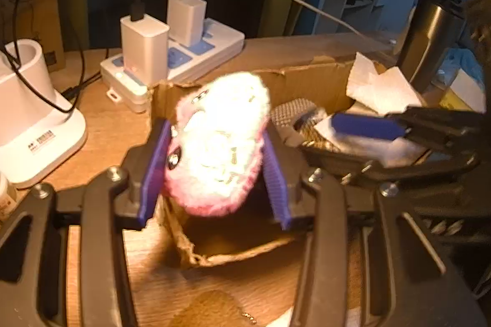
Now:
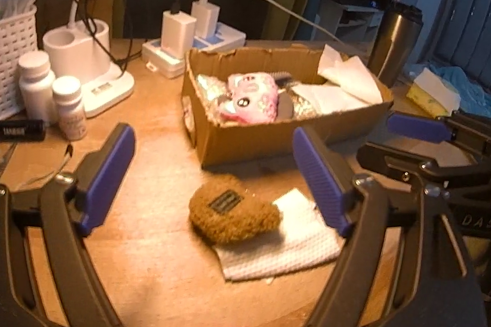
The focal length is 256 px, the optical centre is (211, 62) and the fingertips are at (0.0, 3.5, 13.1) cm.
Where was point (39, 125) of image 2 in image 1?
out of view
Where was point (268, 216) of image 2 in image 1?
out of view
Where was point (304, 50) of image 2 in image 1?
[330, 65]
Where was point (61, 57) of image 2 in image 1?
out of view
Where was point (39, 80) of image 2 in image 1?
out of view
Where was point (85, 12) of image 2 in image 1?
[13, 32]
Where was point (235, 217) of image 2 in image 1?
out of view
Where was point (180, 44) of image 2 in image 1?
[147, 65]
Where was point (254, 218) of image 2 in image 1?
out of view
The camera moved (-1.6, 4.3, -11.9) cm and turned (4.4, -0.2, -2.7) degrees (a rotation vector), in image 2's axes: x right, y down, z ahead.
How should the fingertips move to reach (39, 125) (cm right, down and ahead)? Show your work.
Match in image 1: out of view, so can't triangulate
Estimated depth ≈ 21.3 cm
Right of the camera ≈ -17.7 cm
Down from the camera ≈ 6.4 cm
Offset = (right, down, depth) - fingertips = (-17.7, 6.4, 21.3) - (0.0, 3.5, 13.1) = (-17.7, 2.9, 8.2) cm
Between the fingers? no
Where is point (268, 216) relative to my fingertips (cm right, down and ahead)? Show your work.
Match in image 1: out of view, so can't triangulate
Estimated depth ≈ 16.1 cm
Right of the camera ≈ 4.3 cm
Down from the camera ≈ 11.4 cm
Offset = (right, down, depth) - fingertips = (4.3, 11.4, 16.1) - (0.0, 3.5, 13.1) = (4.3, 7.9, 3.0) cm
Between the fingers? no
